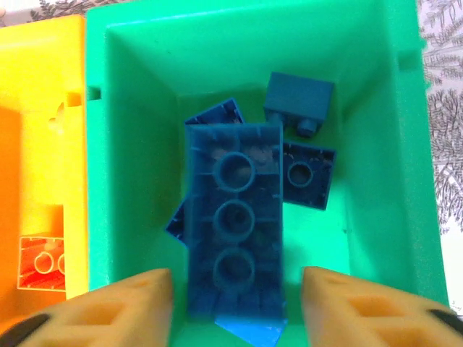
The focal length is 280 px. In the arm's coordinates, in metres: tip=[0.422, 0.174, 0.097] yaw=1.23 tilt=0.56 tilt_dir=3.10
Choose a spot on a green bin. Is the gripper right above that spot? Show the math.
Green bin: pixel (138, 144)
Where the gripper would land: (244, 268)
Error right in the picture: about -0.048 m
Error up in the picture: about 0.052 m
Picture right, in the arm's axes = (cos(yaw), sin(yaw)) = (cos(1.23), sin(1.23)) = (0.334, 0.942)
Picture up, in the arm's axes = (-sin(yaw), cos(yaw)) = (-0.942, 0.334)
Move = error right * picture right + error up * picture up = -0.048 * (0.334, 0.942) + 0.052 * (-0.942, 0.334) = (-0.065, -0.028) m
Goal = tip + move = (0.422, 0.174) + (-0.065, -0.028) = (0.357, 0.146) m
Distance to move = sqrt((-0.065)^2 + (-0.028)^2) = 0.071 m
Lined up (within 0.02 m)? 0.071 >= 0.02, so no
